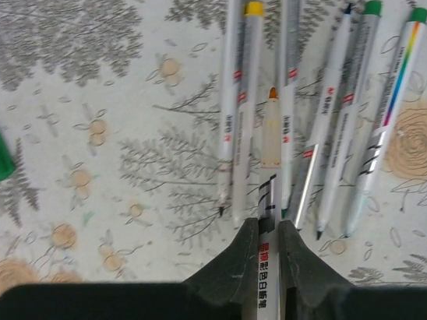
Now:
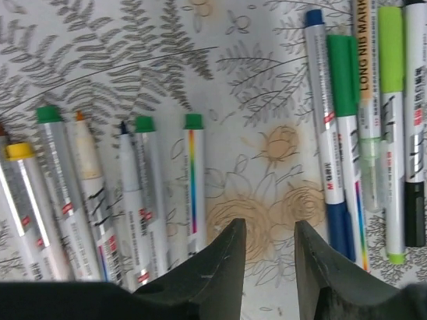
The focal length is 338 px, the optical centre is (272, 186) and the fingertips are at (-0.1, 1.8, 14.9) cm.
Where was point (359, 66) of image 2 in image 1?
out of view
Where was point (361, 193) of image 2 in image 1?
out of view
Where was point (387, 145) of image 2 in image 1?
out of view
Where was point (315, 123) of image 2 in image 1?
out of view
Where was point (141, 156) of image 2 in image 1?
[363, 38]
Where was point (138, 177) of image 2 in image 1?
[348, 59]
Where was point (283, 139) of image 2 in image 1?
out of view
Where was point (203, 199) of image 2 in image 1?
[403, 96]
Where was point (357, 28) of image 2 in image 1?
out of view
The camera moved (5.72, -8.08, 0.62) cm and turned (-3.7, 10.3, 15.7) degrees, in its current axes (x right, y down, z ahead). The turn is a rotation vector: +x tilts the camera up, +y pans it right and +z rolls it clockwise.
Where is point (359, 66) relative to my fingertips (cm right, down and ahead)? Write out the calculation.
Same point in image 1: out of view, so can't triangulate
Estimated depth ≈ 17.1 cm
Right of the camera = (x - centre x) * depth / focal length = (359 - 272) * 17.1 / 338 = 4.4 cm
Down from the camera = (y - centre y) * depth / focal length = (66 - 186) * 17.1 / 338 = -6.1 cm
Offset = (right, down, depth) - fingertips = (4.4, -6.1, 17.1) - (-0.1, 1.8, 14.9) = (4.5, -7.9, 2.2) cm
If I closed now, would that point be between the fingertips? no
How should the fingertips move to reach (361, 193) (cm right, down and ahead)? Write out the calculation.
Same point in image 1: out of view, so can't triangulate
Estimated depth ≈ 18.9 cm
Right of the camera = (x - centre x) * depth / focal length = (361 - 272) * 18.9 / 338 = 5.0 cm
Down from the camera = (y - centre y) * depth / focal length = (193 - 186) * 18.9 / 338 = 0.4 cm
Offset = (right, down, depth) - fingertips = (5.0, 0.4, 18.9) - (-0.1, 1.8, 14.9) = (5.1, -1.4, 4.0) cm
If I closed now, would that point be between the fingertips? no
